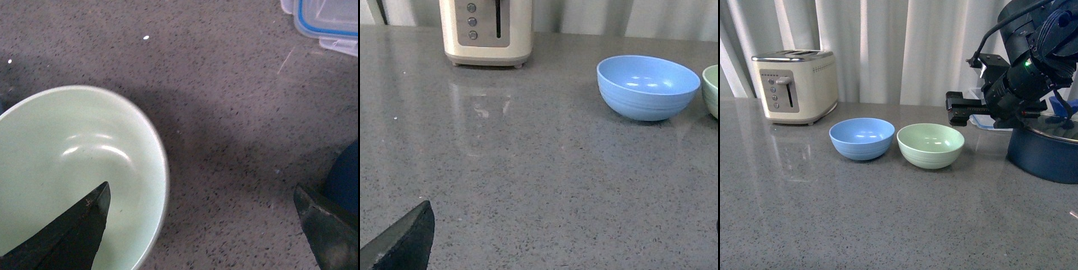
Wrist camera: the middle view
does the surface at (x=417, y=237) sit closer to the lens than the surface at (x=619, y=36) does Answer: Yes
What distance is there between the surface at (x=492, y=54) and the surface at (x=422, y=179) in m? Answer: About 0.289 meters
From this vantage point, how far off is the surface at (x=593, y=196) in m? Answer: About 0.322 meters
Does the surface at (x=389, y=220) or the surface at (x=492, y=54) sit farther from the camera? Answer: The surface at (x=492, y=54)
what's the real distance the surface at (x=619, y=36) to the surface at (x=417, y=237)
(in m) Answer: About 0.809 meters
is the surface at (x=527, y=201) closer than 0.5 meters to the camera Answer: Yes
